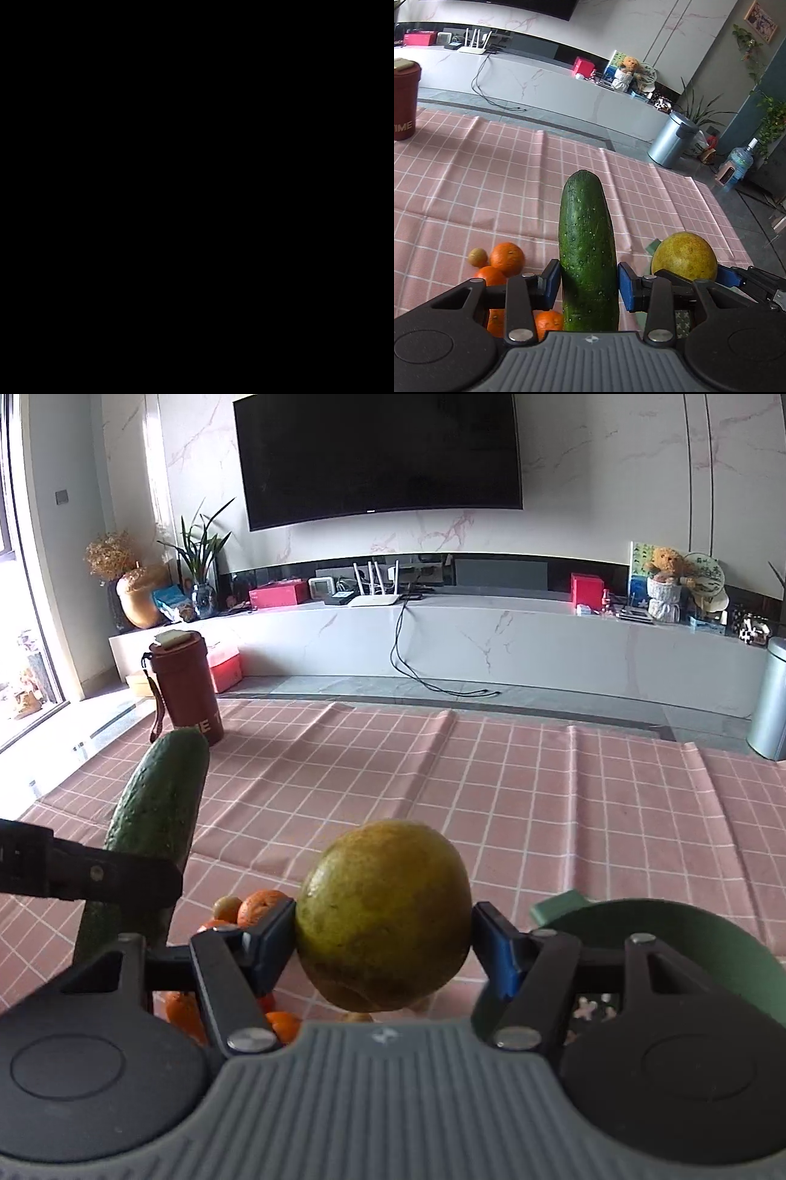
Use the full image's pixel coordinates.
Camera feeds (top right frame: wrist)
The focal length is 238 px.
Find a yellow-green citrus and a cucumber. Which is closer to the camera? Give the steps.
Yellow-green citrus: pixel (685, 256), depth ≈ 17.5 cm
Cucumber: pixel (587, 249), depth ≈ 13.4 cm
Depths: 13.4 < 17.5
Closer: cucumber
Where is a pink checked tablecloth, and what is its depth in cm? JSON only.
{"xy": [431, 194], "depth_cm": 32.2}
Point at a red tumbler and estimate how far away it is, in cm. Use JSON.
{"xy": [401, 100], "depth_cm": 31.0}
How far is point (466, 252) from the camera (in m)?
0.292
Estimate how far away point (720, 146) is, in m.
2.397
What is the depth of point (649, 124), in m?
1.851
